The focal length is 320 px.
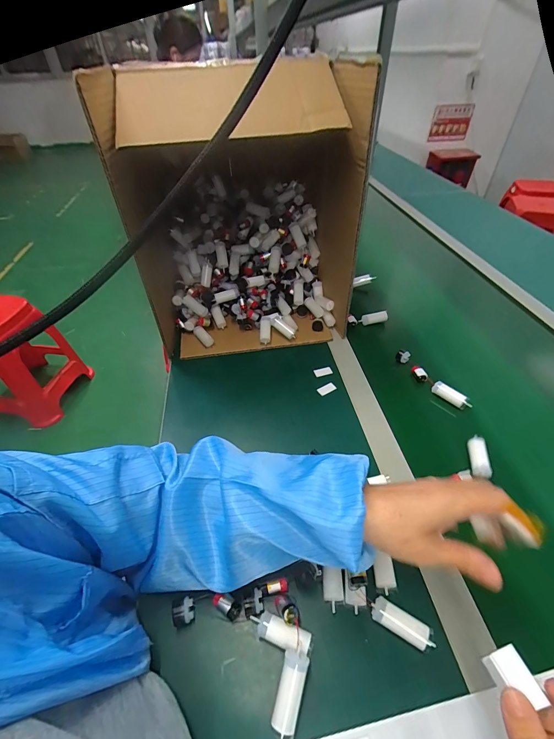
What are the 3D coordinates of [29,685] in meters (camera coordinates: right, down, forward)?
(-0.128, 0.163, 0.166)

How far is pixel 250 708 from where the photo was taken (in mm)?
273

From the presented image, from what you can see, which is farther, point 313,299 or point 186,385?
point 313,299

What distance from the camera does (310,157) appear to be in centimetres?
67.2

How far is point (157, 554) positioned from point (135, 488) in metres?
0.06

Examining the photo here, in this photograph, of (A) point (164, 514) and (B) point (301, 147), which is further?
(B) point (301, 147)

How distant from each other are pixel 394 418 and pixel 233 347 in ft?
1.09

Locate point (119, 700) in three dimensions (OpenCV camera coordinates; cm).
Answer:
(-11.0, 23.0, 22.3)

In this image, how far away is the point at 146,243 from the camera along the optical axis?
0.66 m

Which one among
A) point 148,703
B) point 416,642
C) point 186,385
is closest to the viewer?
point 148,703

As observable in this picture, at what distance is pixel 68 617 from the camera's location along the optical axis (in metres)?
0.23

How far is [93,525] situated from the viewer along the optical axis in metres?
0.24

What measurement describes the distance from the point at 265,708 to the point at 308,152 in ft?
2.70

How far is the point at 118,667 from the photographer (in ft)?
0.74

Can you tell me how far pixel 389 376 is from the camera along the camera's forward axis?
1.959 feet

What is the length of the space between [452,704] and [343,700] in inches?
3.60

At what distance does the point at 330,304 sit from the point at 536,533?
454mm

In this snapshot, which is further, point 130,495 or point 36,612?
point 130,495

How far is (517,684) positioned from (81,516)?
316mm

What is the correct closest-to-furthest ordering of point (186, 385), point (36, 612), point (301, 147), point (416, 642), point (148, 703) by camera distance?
point (36, 612) < point (148, 703) < point (416, 642) < point (186, 385) < point (301, 147)

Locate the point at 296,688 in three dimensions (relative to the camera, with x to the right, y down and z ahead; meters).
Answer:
(0.016, 0.260, 0.262)

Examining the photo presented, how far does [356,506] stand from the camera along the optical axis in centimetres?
24.6

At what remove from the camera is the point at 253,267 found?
0.65m
